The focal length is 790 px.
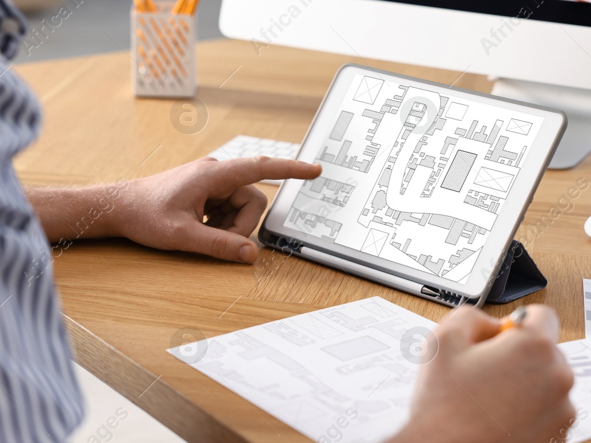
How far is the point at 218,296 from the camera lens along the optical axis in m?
0.73

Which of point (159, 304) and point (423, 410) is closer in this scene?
point (423, 410)

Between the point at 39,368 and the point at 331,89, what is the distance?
1.70 ft

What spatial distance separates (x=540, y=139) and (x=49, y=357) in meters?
0.50

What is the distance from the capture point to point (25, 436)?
391 mm

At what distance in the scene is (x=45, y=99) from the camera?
1.33 m

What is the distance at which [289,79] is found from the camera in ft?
4.81

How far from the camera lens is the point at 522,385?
0.49 m

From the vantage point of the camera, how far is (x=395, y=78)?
832mm

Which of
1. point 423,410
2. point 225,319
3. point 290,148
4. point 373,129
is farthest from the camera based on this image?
point 290,148

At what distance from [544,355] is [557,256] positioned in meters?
0.36

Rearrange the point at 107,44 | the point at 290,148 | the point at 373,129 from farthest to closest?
the point at 107,44
the point at 290,148
the point at 373,129

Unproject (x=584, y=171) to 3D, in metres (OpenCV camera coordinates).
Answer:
(0.39, -0.07, 1.08)

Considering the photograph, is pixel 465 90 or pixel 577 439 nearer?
pixel 577 439

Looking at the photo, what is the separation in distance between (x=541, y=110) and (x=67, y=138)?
69cm

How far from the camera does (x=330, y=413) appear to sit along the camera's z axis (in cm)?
55

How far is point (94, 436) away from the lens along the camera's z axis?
825mm

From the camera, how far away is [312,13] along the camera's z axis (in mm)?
1132

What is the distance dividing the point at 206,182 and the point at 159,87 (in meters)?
0.54

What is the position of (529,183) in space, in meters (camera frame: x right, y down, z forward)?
(0.21, -0.03, 0.72)

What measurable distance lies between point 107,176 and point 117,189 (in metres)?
0.16

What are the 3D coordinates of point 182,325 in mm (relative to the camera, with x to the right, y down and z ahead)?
(-96, 89, 676)
